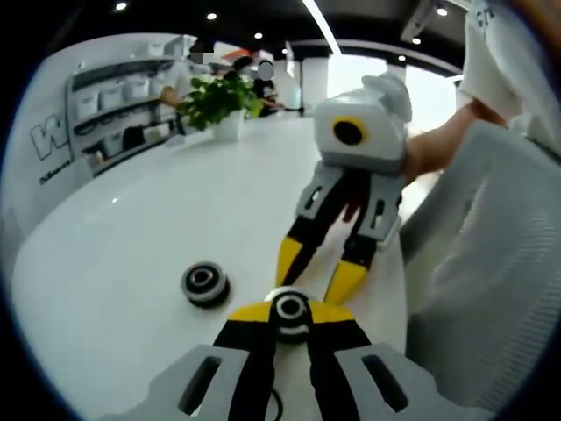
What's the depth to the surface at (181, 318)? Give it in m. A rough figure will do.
About 0.12m
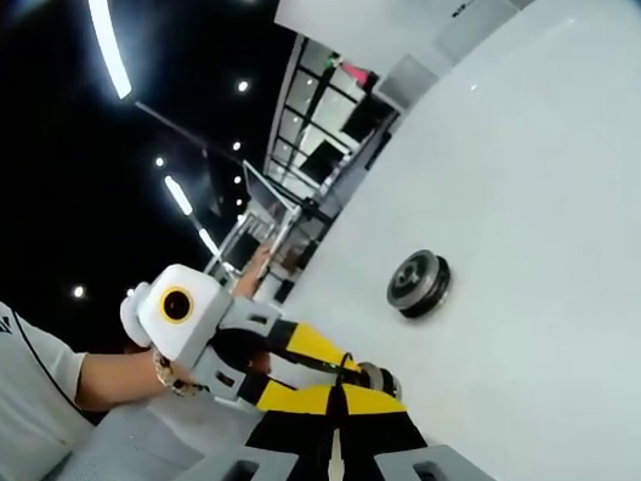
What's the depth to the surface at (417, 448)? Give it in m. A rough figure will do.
About 0.05m
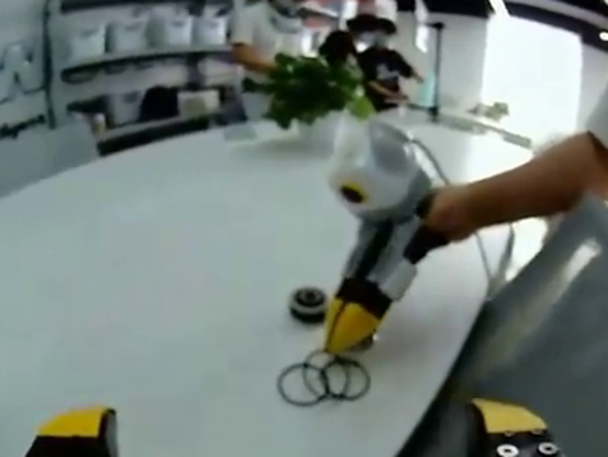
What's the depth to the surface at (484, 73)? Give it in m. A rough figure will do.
About 4.13m
